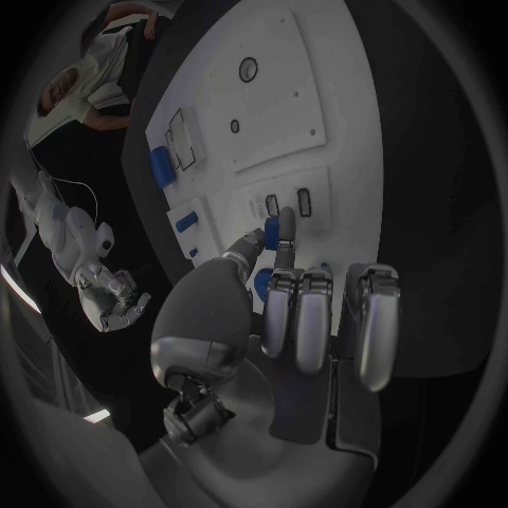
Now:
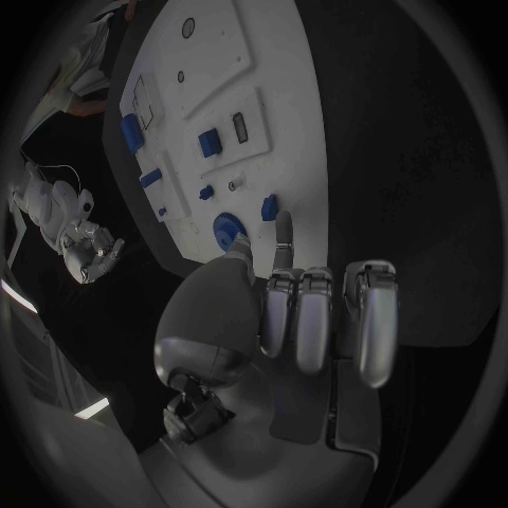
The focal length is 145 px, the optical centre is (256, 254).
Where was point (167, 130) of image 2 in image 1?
[208, 176]
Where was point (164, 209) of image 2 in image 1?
[195, 250]
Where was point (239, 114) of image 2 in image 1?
[305, 190]
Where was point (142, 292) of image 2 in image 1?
[153, 313]
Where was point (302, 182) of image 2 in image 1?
[354, 258]
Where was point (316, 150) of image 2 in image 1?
[371, 235]
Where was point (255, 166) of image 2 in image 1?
[311, 238]
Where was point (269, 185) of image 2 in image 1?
[322, 256]
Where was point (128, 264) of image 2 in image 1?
[140, 283]
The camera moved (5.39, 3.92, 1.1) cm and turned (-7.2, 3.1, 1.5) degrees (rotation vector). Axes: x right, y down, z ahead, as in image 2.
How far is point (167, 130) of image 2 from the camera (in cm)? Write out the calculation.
In image 1: (208, 176)
Lens distortion: too large to triangulate
Depth by eye ≈ 16.7 cm
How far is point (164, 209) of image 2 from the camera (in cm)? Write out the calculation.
In image 1: (195, 250)
Lens distortion: too large to triangulate
Depth by eye ≈ 26.5 cm
